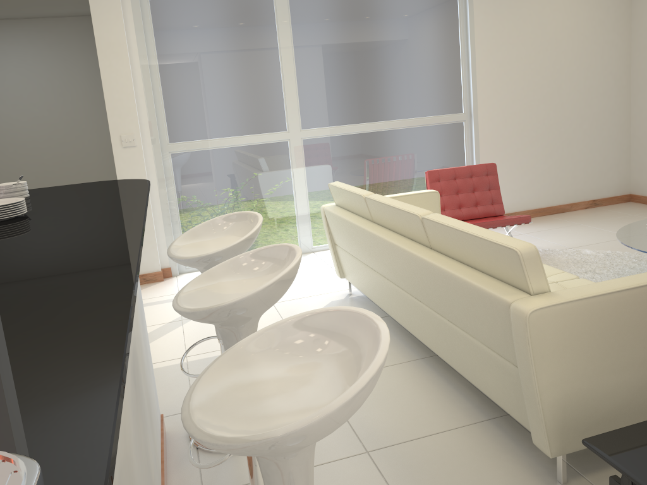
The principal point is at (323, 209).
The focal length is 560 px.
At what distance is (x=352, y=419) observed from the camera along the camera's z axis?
2.67 m

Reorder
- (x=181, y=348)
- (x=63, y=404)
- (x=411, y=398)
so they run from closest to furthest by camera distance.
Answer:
(x=63, y=404) → (x=411, y=398) → (x=181, y=348)

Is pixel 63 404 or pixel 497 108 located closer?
pixel 63 404

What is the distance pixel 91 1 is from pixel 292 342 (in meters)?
4.48

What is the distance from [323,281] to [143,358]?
108 inches

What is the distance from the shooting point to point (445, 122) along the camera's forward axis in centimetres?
607

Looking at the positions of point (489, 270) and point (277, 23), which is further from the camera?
point (277, 23)

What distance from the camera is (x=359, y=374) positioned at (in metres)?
1.15

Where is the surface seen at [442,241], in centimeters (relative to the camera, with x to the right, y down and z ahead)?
(55, 15, 258)

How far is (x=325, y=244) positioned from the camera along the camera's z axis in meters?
5.89

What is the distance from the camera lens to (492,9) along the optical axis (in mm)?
5965

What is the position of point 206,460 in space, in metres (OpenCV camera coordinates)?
(-0.51, 1.10, 2.45)

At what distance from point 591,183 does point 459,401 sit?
4830 millimetres

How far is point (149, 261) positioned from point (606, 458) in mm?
4402

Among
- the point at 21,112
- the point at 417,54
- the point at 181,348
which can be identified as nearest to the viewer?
the point at 181,348

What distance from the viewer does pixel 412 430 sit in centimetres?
254

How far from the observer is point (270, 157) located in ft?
18.3

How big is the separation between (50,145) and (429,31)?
611 centimetres

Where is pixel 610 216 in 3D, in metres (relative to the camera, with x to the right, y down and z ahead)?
(3.17, 0.08, 6.18)

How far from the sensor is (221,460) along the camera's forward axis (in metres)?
1.78

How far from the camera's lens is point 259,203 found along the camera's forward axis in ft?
18.5

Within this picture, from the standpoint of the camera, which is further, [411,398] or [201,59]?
[201,59]

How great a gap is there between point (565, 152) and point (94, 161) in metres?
6.89
